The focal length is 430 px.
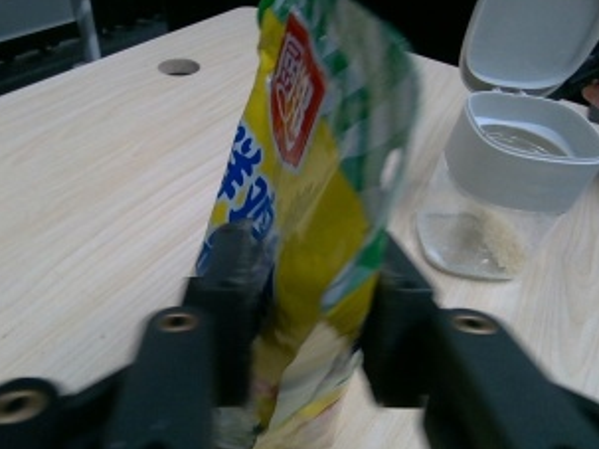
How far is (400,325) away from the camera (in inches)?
3.06

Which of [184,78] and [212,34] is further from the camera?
[212,34]

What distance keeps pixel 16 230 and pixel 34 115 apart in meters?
0.164

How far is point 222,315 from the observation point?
0.245ft

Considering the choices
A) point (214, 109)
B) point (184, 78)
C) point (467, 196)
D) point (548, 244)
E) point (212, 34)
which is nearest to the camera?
point (467, 196)

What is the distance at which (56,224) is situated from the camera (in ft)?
0.977

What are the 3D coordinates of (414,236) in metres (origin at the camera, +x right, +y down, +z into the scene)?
(0.087, 0.009, 0.337)

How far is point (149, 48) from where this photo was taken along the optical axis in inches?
21.09

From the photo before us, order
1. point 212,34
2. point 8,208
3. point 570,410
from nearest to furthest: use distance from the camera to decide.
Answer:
point 570,410, point 8,208, point 212,34

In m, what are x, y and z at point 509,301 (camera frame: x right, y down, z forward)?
(0.140, 0.052, 0.300)

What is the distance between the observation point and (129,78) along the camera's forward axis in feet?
1.547

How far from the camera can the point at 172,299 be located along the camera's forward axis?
0.264 meters

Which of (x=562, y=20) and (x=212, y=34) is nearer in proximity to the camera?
(x=562, y=20)

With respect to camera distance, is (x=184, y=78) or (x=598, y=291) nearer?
(x=598, y=291)

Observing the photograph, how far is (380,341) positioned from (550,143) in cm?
26.2

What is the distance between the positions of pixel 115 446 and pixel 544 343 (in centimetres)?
29.4

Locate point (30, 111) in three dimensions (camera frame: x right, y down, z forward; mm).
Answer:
(-265, -112, 401)

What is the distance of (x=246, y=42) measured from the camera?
57.8cm

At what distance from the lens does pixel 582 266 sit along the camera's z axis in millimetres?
336

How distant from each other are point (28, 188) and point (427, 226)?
31.0 cm

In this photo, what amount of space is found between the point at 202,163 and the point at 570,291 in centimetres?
29.6

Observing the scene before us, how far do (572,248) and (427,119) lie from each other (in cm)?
19.6

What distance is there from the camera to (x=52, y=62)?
194.4cm
